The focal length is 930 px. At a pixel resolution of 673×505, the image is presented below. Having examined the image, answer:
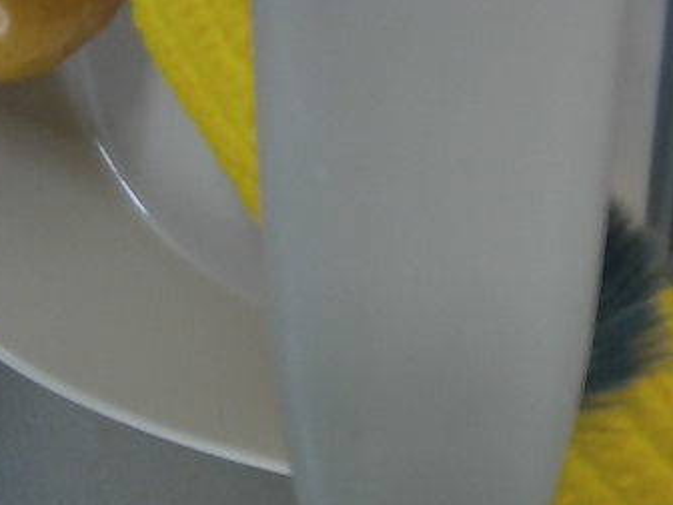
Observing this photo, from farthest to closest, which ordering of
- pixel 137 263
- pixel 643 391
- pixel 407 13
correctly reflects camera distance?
pixel 137 263, pixel 643 391, pixel 407 13

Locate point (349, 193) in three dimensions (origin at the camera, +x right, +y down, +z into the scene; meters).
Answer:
(0.001, -0.006, 0.099)

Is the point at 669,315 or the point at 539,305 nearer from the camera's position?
the point at 539,305

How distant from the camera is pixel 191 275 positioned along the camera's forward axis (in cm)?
22.8

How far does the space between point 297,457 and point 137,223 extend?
0.432ft

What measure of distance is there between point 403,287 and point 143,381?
0.110m

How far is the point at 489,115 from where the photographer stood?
0.310ft

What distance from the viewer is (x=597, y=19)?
0.312 feet

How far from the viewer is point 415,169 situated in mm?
96

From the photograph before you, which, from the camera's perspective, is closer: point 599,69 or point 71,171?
point 599,69

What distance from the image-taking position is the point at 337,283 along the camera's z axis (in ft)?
0.336

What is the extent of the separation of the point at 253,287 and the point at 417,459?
12.5 centimetres

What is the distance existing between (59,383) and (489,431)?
0.114 meters

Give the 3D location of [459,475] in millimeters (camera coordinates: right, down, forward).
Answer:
(14, 25, 105)

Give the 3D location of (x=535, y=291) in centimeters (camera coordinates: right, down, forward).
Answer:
(2.2, 0.4, 10.1)

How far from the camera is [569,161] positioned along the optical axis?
99 millimetres

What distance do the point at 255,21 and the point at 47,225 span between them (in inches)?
5.17

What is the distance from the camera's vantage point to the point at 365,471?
0.107m

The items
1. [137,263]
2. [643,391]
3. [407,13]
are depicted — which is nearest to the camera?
[407,13]

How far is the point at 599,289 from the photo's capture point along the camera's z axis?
14.0cm

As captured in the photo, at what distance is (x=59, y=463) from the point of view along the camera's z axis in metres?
0.295

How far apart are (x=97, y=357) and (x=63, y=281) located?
24 millimetres

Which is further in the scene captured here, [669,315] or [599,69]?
[669,315]
